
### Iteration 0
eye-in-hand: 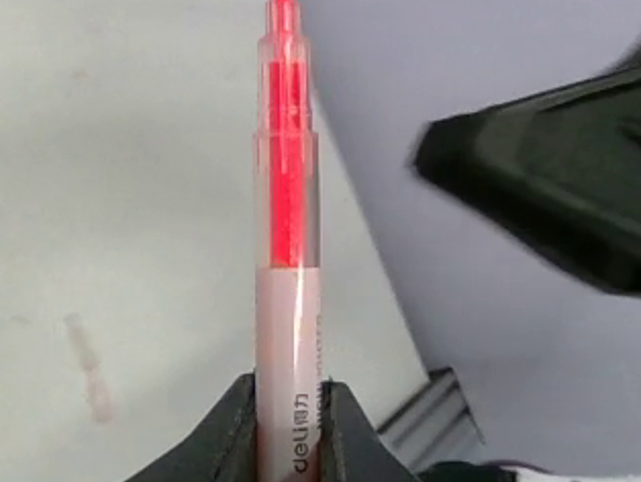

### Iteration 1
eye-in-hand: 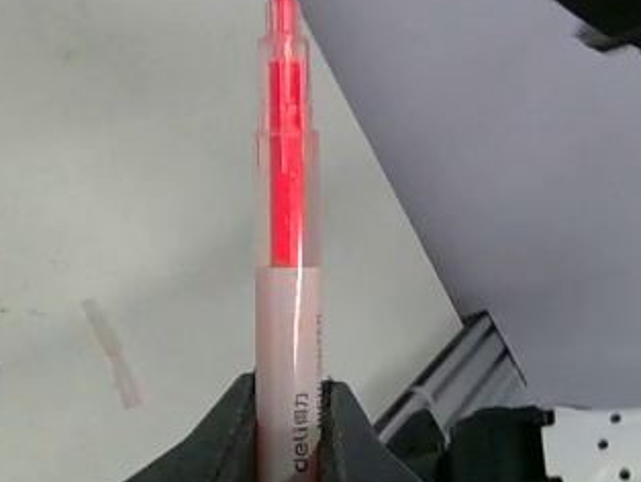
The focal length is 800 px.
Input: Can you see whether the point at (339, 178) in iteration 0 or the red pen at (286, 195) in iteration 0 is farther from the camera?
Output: point at (339, 178) in iteration 0
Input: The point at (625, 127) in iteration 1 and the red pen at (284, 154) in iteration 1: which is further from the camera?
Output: point at (625, 127) in iteration 1
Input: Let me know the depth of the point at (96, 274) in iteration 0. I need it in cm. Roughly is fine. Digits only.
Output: 51
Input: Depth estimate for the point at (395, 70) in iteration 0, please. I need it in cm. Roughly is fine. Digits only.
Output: 81
